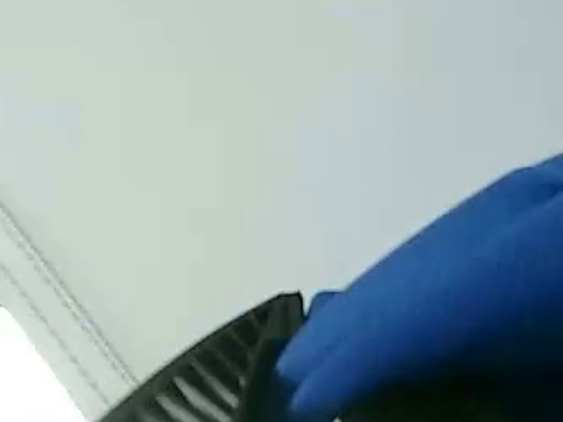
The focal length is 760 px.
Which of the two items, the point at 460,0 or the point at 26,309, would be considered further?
the point at 26,309

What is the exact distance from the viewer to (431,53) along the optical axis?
2.091 feet

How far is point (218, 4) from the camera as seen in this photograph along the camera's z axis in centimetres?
73.4

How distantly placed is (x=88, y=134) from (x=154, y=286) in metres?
0.174

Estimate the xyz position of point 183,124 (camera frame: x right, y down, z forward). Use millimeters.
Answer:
(-96, -86, 760)

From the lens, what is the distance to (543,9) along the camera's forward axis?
1.942ft

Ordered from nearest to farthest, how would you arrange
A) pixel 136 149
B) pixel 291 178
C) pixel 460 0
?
pixel 460 0, pixel 291 178, pixel 136 149

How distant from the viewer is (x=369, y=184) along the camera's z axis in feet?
2.203

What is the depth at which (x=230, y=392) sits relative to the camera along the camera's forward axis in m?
0.107

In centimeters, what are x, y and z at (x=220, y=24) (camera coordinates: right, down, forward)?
(-5.8, -18.0, 73.5)

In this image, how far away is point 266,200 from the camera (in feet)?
2.370

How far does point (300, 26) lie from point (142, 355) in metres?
0.370

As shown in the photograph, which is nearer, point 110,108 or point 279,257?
point 279,257

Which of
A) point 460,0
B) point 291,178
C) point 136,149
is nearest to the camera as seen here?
point 460,0

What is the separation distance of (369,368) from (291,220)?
598mm

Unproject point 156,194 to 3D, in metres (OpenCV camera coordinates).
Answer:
(-0.125, -0.016, 0.781)

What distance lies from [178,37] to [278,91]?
0.409 ft

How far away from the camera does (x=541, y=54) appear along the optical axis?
594 millimetres

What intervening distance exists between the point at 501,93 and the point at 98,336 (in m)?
0.476

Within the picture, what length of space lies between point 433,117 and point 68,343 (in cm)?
45.5

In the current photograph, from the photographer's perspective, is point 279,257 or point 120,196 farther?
point 120,196

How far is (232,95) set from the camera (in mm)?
733

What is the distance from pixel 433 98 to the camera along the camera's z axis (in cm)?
63.9
